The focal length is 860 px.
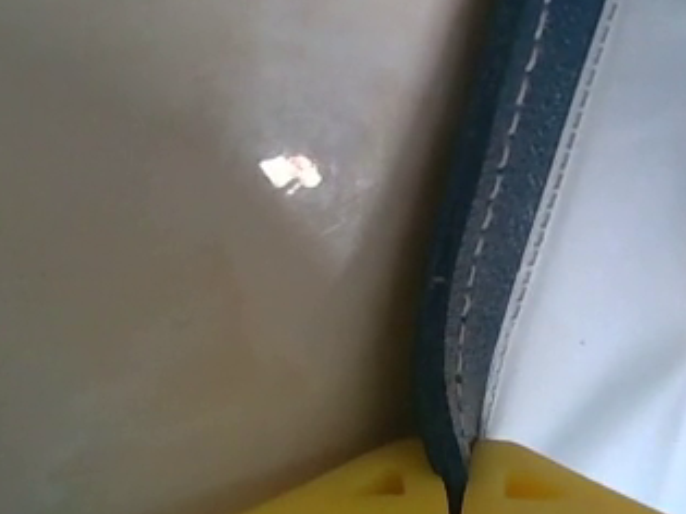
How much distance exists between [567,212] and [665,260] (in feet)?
0.077

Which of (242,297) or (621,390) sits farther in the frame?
(621,390)

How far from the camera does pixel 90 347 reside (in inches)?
2.62

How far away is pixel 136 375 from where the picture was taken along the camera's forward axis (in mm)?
70

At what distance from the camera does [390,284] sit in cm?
8.3

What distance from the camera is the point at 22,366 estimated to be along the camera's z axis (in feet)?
0.210

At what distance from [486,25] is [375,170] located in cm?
1.6

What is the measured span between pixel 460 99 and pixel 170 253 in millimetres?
29

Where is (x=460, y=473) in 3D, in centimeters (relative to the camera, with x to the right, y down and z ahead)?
(1.2, 2.1, 8.4)

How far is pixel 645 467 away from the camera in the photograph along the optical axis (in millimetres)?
122

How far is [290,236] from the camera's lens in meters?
0.073

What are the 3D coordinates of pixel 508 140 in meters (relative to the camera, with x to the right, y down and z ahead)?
(0.015, -0.011, 0.077)

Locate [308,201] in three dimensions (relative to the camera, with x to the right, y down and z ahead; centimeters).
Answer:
(-0.3, -0.5, 7.2)

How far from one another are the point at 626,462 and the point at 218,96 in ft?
0.276

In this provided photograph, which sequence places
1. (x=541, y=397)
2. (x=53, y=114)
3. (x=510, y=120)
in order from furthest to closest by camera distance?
1. (x=541, y=397)
2. (x=510, y=120)
3. (x=53, y=114)

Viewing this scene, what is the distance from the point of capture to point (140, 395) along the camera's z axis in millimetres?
72

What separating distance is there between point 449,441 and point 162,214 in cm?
3.8

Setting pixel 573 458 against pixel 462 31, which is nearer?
pixel 462 31

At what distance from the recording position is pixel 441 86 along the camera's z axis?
0.243 feet

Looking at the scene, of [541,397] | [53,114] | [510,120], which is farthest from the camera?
[541,397]

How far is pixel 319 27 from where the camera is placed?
0.064 metres

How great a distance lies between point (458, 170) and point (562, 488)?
0.031m
